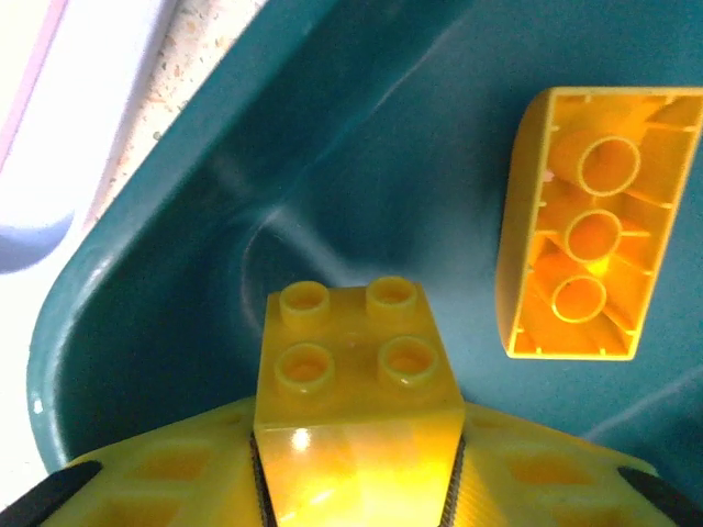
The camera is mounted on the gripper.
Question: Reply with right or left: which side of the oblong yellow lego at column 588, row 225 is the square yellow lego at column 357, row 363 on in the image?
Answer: left

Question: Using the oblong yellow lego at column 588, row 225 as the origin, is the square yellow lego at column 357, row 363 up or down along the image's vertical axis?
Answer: down

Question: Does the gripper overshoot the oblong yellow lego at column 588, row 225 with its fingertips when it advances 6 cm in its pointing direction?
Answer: yes

